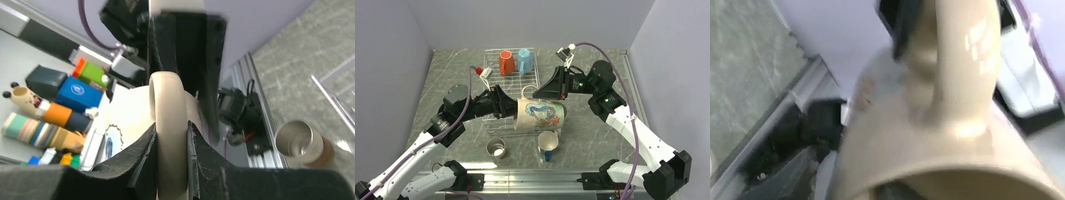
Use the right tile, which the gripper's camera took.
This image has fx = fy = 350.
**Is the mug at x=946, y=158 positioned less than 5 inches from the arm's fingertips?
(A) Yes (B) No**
A

